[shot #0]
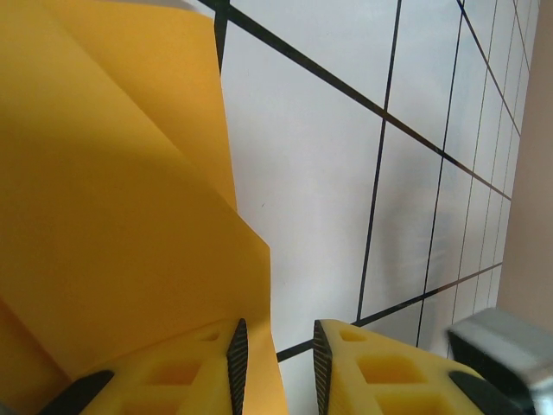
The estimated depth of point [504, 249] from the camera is 530 mm.
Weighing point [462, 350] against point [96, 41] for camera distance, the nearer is point [96, 41].
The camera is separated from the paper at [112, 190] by 66 mm.
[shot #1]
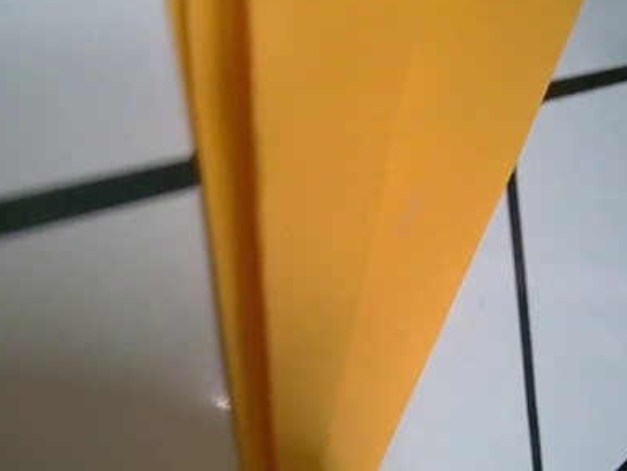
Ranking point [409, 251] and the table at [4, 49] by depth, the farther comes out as point [409, 251].
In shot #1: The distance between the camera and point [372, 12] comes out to 94 mm.
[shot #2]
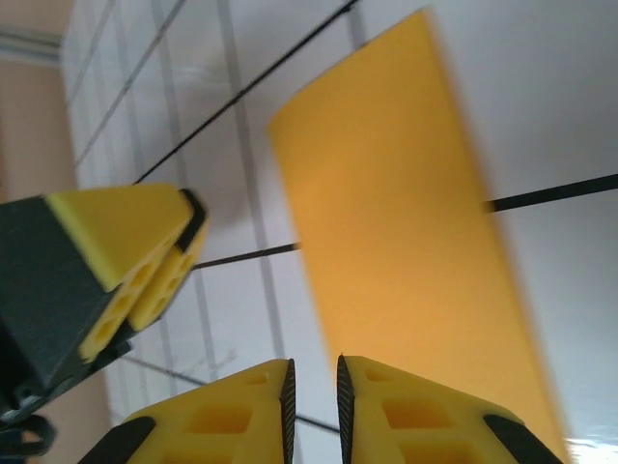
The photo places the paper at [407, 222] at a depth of 156 mm.
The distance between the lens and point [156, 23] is 325 mm.
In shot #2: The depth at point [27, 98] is 631 mm.
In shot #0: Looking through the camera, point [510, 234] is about 577 mm away.
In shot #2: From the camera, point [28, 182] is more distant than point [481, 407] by 549 mm.
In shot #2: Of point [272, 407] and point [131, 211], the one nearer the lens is point [272, 407].
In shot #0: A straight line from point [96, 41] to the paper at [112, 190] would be 28 mm long.
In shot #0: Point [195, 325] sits 82 mm from the camera.
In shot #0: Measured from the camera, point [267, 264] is 102 mm away.
